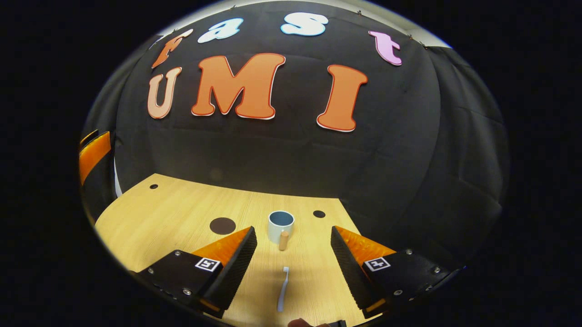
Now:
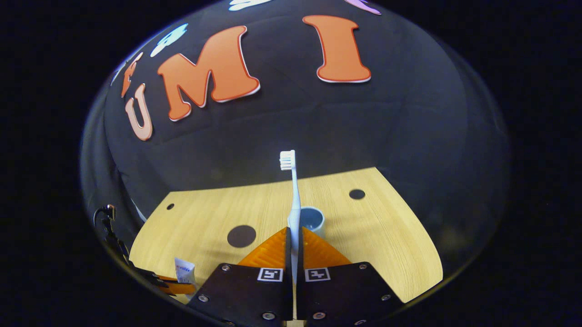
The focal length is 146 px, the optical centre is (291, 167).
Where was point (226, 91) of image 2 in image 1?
[248, 109]
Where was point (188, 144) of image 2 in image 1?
[196, 139]
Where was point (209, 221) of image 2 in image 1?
[193, 209]
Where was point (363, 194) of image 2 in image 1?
[323, 215]
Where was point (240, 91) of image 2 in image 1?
[258, 114]
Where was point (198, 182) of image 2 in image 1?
[188, 173]
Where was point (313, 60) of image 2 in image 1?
[319, 106]
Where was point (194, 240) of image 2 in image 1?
[176, 221]
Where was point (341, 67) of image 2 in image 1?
[335, 117]
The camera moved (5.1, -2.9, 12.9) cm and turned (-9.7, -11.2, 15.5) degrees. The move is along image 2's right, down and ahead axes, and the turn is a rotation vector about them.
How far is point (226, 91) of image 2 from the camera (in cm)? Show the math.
Same point in image 1: (248, 109)
Lens distortion: too large to triangulate
Estimated depth ~ 32.3 cm
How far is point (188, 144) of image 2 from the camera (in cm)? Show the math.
Same point in image 1: (196, 139)
Lens distortion: too large to triangulate
Estimated depth ~ 43.7 cm
